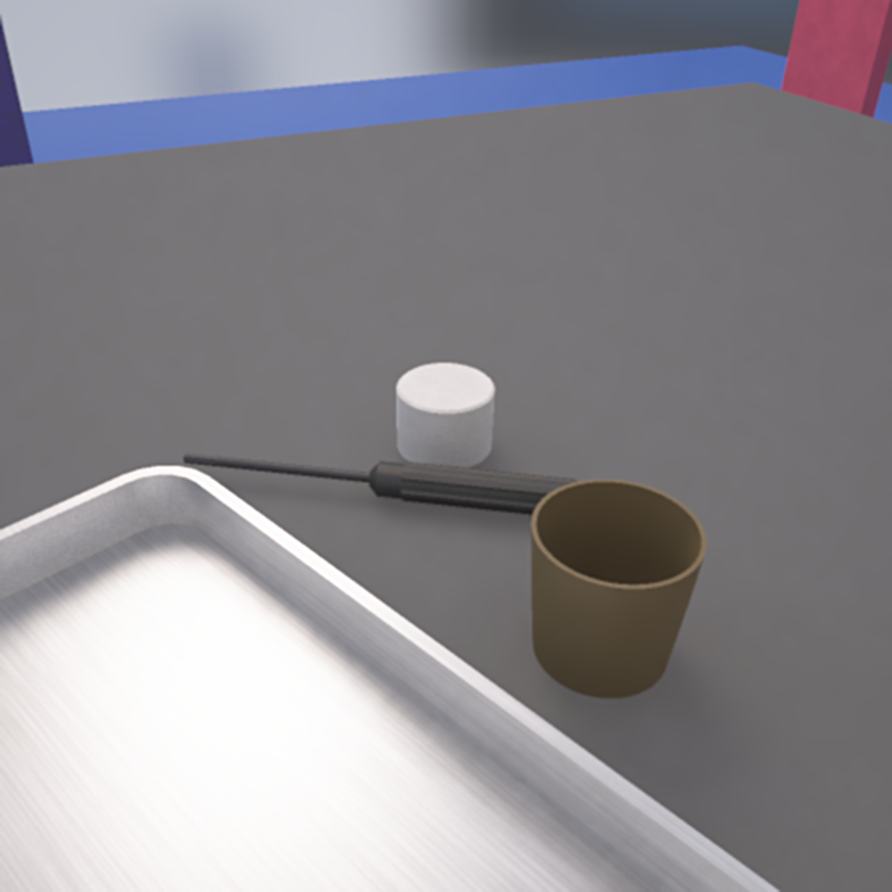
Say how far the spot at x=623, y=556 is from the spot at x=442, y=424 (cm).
7.2 centimeters
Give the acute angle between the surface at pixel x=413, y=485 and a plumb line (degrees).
25 degrees
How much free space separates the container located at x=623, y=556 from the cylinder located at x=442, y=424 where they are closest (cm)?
6.1 centimeters
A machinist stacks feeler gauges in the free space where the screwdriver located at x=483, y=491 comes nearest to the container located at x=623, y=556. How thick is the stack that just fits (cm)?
2.9 centimeters
